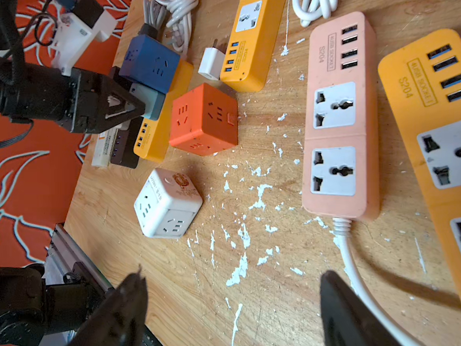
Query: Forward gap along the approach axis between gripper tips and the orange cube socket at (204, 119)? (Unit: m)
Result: The orange cube socket at (204, 119): 0.204 m.
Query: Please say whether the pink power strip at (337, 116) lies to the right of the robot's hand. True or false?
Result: true
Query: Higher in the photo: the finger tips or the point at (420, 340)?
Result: In the photo, the finger tips appear higher than the point at (420, 340).
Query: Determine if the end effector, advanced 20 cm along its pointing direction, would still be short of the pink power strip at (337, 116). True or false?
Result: false
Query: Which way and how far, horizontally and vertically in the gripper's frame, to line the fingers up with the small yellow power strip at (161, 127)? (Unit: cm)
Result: The alignment correction needed for the small yellow power strip at (161, 127) in the gripper frame is 11.0 cm left and 8.4 cm down.
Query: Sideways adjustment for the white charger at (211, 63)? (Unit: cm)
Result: Roughly 3.0 cm left for the white charger at (211, 63).
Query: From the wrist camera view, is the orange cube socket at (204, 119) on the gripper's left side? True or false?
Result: true
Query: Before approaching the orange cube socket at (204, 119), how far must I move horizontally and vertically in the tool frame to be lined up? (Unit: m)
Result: In gripper coordinates, pointing the fingers straight at the orange cube socket at (204, 119) calls for a shift of 0.031 m left and 0.027 m down.
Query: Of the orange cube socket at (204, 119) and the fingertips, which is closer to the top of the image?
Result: The orange cube socket at (204, 119) is closer to the top edge than the fingertips.
